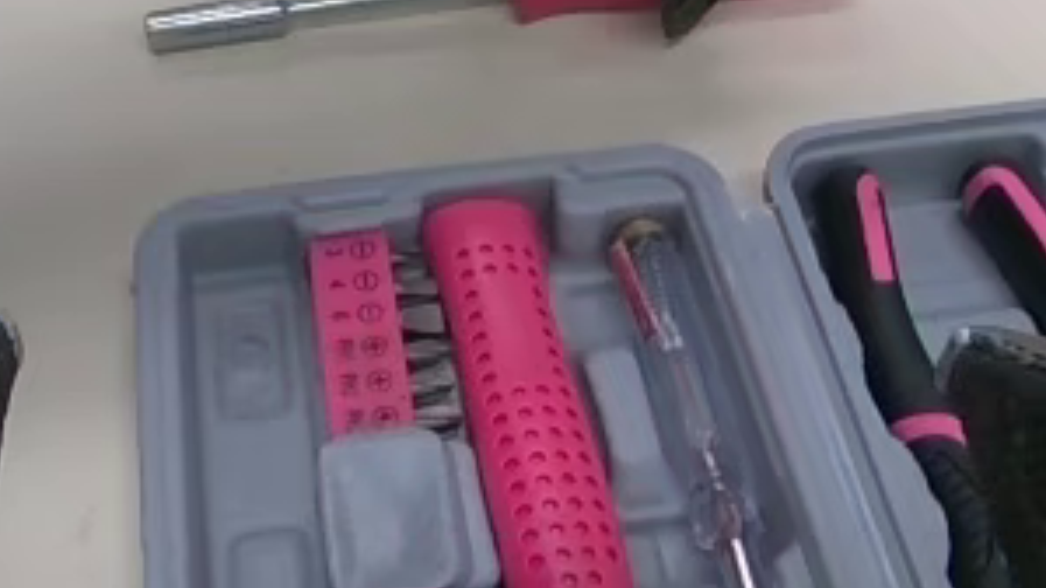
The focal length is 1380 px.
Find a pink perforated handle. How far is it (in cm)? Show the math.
Position in the image: (564, 558)
Endpoints: (481, 460), (594, 434)
Span in the image = √((594 - 481)² + (460 - 434)²) = 116 px
Physical span ≈ 2.1 cm
Depth = focal length × physical span / span in the image = 1380 × 2.1 / 116 = 25.0 cm
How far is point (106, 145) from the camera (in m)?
0.31
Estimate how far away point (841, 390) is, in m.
0.25
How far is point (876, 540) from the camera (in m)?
0.23
